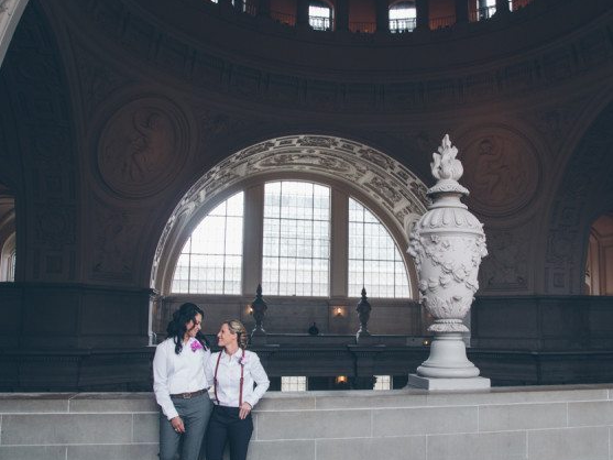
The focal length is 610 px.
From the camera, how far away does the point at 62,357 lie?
1432 centimetres

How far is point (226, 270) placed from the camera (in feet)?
79.0

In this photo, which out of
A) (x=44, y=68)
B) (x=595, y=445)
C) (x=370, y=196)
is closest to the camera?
(x=595, y=445)

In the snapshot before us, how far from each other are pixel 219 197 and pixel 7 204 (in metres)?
7.70

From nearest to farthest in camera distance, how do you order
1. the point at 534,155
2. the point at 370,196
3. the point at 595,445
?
the point at 595,445
the point at 534,155
the point at 370,196

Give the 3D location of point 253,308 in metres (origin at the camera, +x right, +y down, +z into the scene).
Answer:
(-1.68, 2.53, 19.79)

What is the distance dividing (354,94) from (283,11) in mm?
3999

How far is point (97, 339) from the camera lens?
15.2 m

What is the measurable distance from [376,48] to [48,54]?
9339 mm

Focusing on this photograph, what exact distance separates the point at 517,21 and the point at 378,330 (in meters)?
12.4

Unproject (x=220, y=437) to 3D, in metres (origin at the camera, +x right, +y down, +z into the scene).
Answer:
(-0.73, 1.77, 5.24)

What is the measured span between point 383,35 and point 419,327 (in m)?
11.3

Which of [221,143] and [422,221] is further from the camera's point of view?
[221,143]

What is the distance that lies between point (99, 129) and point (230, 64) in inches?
166

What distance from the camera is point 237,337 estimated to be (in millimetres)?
5463

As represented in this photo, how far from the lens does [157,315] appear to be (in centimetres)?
2260

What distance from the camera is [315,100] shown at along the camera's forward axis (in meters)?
18.7

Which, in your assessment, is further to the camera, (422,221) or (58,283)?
(58,283)

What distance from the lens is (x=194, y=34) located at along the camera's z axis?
668 inches

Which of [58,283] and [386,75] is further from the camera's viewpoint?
[386,75]

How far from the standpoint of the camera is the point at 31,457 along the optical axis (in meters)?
5.27

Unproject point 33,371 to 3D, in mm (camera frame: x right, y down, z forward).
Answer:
(-6106, 3185, 14141)

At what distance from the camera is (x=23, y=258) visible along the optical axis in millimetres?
14850
